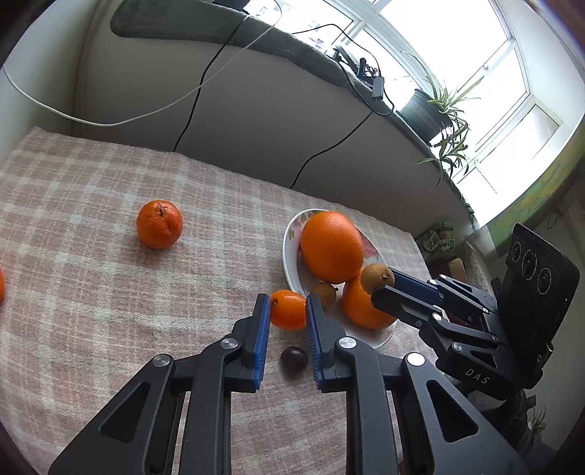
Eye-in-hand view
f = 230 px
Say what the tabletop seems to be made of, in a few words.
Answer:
Light wood or wood-look laminate
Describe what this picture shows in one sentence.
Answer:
A black robotic gripper reaches over a light wood-grain table with several round orange fruits, some on a white plate, while another black gripper at the right is near a small brownish round item, with windows and a potted plant in the background.
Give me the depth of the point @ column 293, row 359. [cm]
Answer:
16.7 centimeters.
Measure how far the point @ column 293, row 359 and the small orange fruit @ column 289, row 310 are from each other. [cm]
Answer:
6.9 centimeters.
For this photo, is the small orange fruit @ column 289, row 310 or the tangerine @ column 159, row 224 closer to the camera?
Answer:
The small orange fruit.
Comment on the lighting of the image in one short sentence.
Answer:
Bright daylight comes through the windows, which look overexposed, while the table is evenly lit.
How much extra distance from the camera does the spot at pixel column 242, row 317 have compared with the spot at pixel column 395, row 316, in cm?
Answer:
4.6 centimeters.
